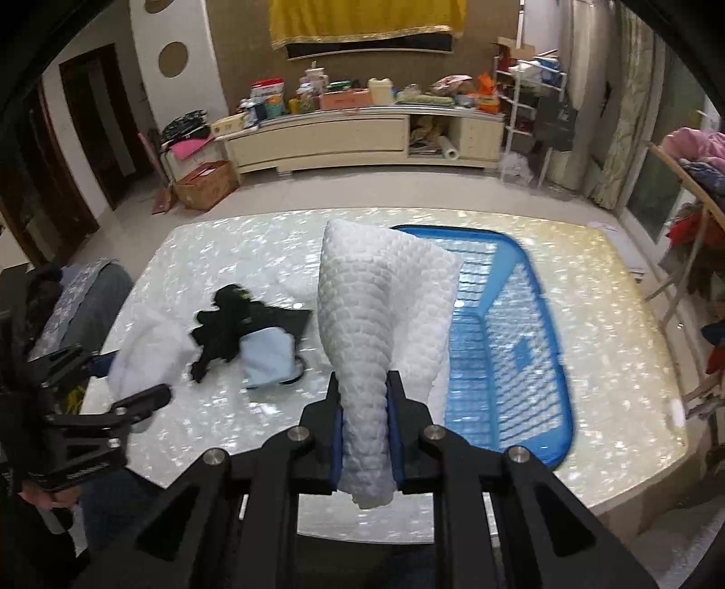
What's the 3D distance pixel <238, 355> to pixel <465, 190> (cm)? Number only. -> 145.6
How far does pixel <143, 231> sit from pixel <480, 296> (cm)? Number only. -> 213.4
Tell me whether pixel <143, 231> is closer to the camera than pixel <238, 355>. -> No.
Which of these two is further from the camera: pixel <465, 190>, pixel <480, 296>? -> pixel <465, 190>
